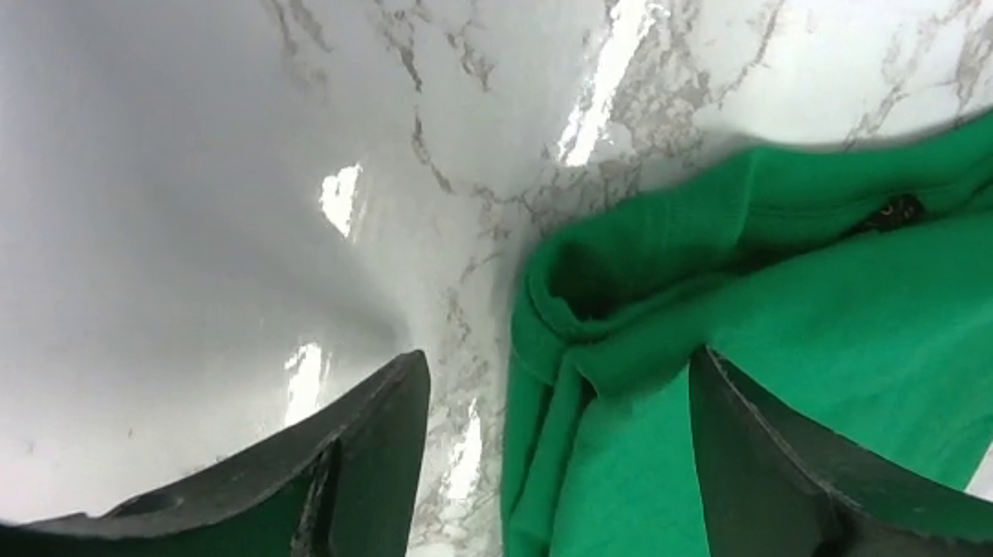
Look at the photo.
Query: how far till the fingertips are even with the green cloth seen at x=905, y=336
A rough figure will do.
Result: 0.02 m
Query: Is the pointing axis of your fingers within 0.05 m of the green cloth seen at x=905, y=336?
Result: No
